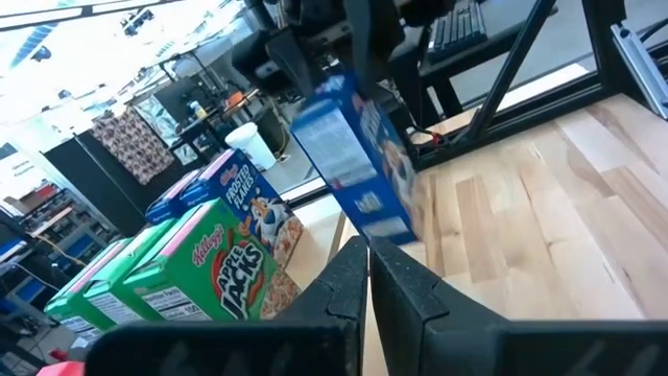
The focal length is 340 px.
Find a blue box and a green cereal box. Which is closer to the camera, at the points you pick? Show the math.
Blue box: pixel (344, 132), depth ≈ 21.3 cm
Green cereal box: pixel (68, 308), depth ≈ 25.1 cm
Depths: 21.3 < 25.1
Closer to the camera: blue box
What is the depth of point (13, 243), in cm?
254.1
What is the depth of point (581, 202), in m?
0.400
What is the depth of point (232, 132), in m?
4.578
